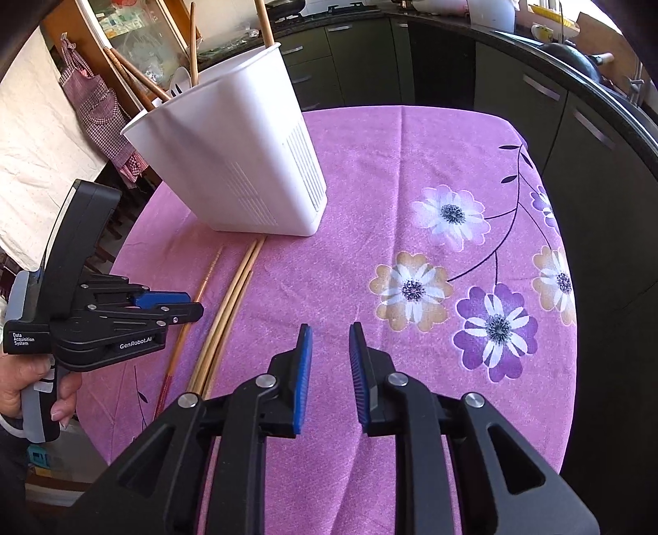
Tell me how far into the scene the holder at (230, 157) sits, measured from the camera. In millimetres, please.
147 mm

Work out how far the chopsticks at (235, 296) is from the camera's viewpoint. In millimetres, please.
212 mm

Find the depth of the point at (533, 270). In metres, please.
0.157 m

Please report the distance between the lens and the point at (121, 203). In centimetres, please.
149.2 cm

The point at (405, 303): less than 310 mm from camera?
yes

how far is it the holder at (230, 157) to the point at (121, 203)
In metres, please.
2.140 m

